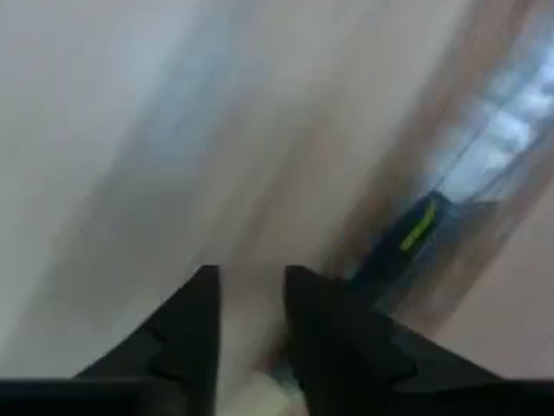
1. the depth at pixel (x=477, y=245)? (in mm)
122 mm.
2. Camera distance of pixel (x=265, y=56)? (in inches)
4.4 in.
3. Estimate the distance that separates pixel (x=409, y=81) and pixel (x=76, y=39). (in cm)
8.0 cm.
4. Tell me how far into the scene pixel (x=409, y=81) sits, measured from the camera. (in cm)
11.5 cm.
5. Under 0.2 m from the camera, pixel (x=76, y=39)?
Yes.
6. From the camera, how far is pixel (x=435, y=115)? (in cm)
11.7 cm.
